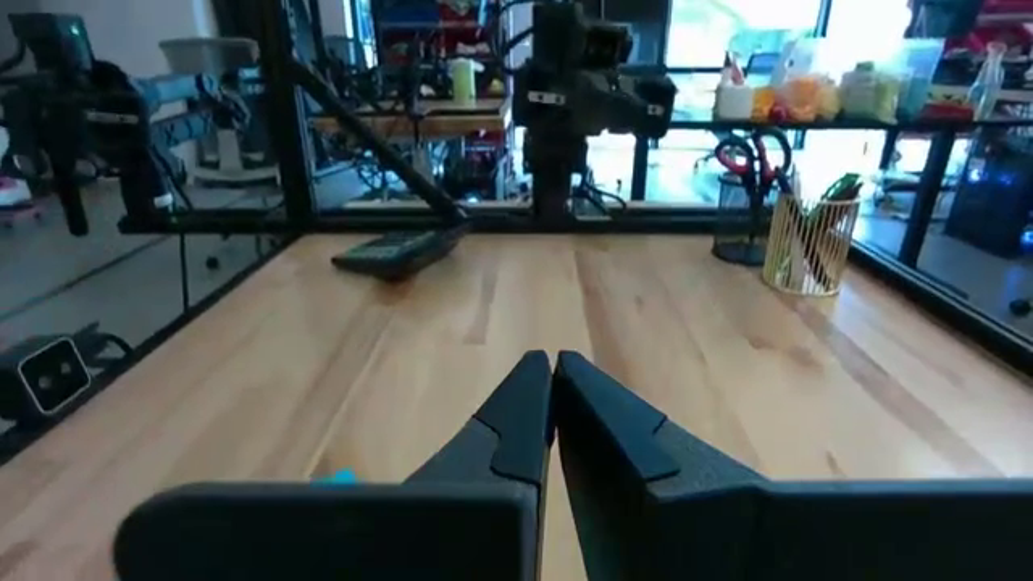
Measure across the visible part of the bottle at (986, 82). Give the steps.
True span: about 31.9 cm
Endpoints: (975, 118), (1000, 43)
Span in pixels = sqrt((1000 - 975)^2 + (118 - 43)^2) = 79 px
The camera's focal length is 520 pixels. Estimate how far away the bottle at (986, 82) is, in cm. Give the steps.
Distance from the camera = focal length * true span / span in pixels = 520 * 31.9 / 79 = 210.0 cm
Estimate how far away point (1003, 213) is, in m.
3.013
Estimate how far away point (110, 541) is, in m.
0.282
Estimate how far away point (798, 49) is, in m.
2.300
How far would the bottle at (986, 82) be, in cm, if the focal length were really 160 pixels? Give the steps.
Distance from the camera = focal length * true span / span in pixels = 160 * 31.9 / 79 = 64.6 cm
